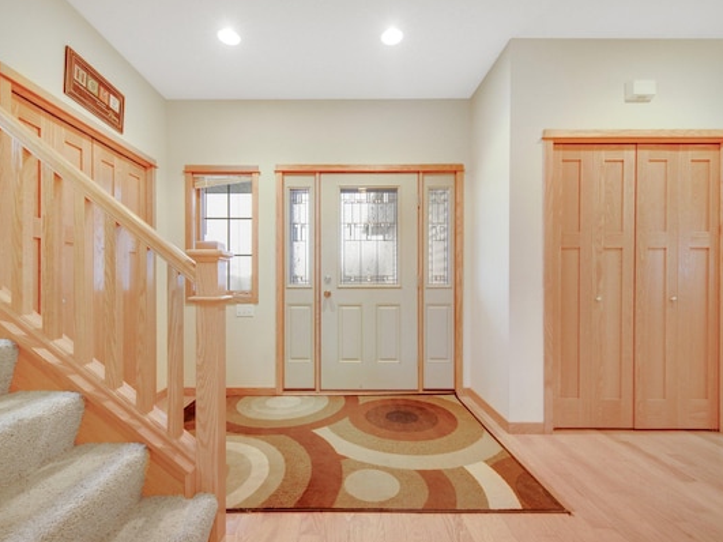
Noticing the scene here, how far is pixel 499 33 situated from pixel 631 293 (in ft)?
6.66

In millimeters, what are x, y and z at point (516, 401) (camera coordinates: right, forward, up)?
(1076, 2412, -912)

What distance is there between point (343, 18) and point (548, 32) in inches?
54.7

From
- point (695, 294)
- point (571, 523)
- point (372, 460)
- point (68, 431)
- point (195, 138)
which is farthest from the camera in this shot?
point (195, 138)

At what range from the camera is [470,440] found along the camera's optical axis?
231 centimetres

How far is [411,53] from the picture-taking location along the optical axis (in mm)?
2566

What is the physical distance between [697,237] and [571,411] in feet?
5.00

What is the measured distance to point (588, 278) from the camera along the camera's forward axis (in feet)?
8.14

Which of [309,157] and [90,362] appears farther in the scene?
[309,157]

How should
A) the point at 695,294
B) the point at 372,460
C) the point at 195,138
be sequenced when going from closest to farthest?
the point at 372,460 → the point at 695,294 → the point at 195,138

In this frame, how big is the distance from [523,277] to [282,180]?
7.22ft

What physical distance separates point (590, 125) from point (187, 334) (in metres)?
3.70

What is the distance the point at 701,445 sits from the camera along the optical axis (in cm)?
229

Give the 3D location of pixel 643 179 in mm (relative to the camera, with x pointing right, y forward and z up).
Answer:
(1974, 2498, 644)

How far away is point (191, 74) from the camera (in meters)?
2.74

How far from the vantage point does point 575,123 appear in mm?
2466

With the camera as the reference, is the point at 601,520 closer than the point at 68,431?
No

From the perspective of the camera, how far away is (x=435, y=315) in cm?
324

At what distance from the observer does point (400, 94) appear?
311 cm

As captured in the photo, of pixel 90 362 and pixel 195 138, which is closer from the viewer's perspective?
pixel 90 362

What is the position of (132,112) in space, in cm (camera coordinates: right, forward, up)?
(-184, 265, 127)

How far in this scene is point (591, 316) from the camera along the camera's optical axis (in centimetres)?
248

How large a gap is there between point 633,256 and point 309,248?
2525 mm
